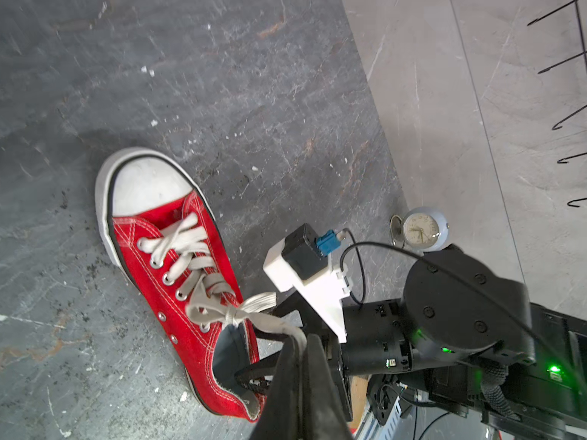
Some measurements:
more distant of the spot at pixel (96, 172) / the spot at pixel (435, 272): spot at pixel (96, 172)
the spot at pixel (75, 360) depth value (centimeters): 20.8
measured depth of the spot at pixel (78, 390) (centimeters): 20.8
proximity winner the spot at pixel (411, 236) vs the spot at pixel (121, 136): spot at pixel (121, 136)
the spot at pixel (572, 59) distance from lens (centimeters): 39.6
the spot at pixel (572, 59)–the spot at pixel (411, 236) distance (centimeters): 38.0
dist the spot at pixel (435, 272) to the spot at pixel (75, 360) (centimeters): 27.4
